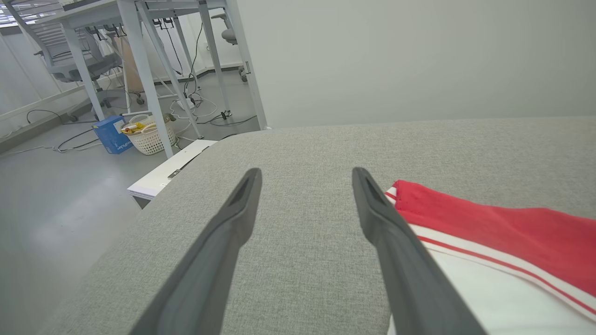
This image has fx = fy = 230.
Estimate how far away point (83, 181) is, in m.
1.31
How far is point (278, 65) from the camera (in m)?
0.65
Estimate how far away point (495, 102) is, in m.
0.56
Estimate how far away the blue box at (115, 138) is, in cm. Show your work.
Real span ≈ 22.3 cm
Edge pixels: (105, 118), (122, 151)
Span in pixels = √((122 - 105)² + (151 - 118)²) = 37 px
Depth = focal length × real span / span in pixels = 230 × 22.3 / 37 = 138.6 cm
